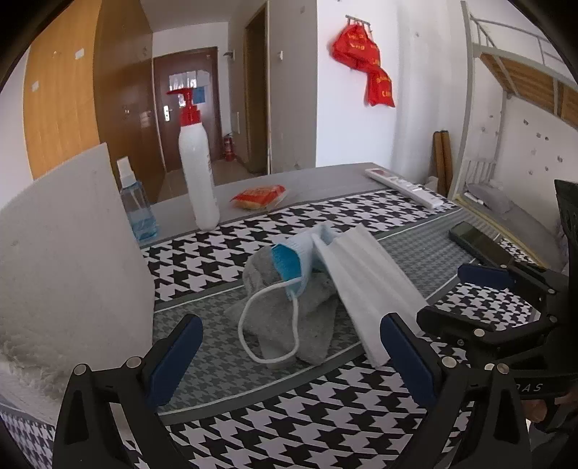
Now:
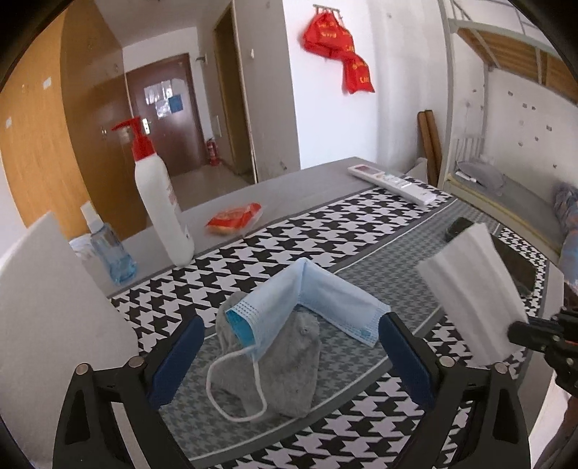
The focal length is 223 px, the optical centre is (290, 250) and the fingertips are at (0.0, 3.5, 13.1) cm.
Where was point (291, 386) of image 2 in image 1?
[311, 332]
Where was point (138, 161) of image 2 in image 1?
[184, 127]
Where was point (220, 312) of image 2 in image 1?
[249, 262]
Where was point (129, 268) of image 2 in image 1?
[151, 229]
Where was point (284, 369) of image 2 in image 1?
[305, 317]
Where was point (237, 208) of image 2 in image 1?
[263, 187]
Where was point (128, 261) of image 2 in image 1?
[151, 222]
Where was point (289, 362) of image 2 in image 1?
[310, 310]
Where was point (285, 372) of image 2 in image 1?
[305, 319]
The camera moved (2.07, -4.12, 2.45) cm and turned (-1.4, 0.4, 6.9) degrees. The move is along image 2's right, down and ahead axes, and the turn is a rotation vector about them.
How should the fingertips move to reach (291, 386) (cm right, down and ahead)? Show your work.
Same point in image 1: (311, 332)
Lens distortion: too large to triangulate
Depth ≈ 13.9 cm
Right of the camera ≈ 0.1 cm
Down from the camera ≈ 9.7 cm
From the fingertips = (right, down, depth) - fingertips = (0.1, 9.7, 13.9) - (0.0, 3.5, 13.1) = (0.1, 6.2, 0.8) cm
Between the fingers? no
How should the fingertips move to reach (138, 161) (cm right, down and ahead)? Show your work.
Same point in image 1: (184, 127)
Lens distortion: too large to triangulate
Depth ≈ 19.2 cm
Right of the camera ≈ -17.1 cm
Down from the camera ≈ -10.0 cm
From the fingertips = (right, down, depth) - fingertips = (-17.1, -10.0, 19.2) - (0.0, 3.5, 13.1) = (-17.1, -13.5, 6.1) cm
Between the fingers? no
